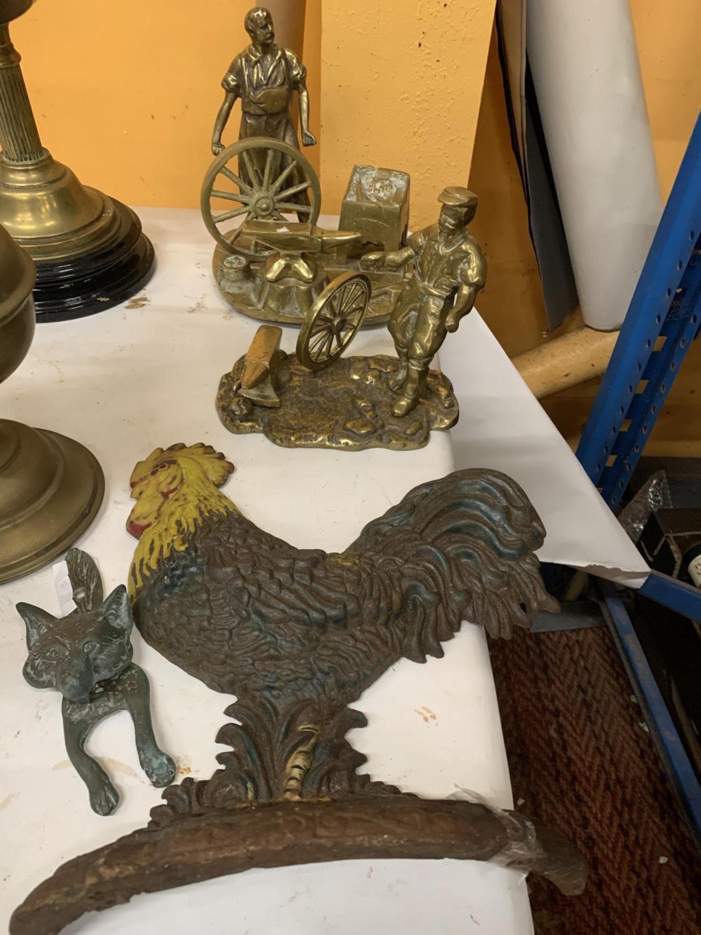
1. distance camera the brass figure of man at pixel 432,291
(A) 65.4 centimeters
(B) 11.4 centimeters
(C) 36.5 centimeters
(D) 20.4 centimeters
A
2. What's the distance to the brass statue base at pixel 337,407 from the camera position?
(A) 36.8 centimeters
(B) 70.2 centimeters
B
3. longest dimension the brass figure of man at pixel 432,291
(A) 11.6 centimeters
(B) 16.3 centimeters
B
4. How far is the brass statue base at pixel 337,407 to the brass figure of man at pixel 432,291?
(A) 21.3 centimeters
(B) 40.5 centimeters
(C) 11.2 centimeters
C
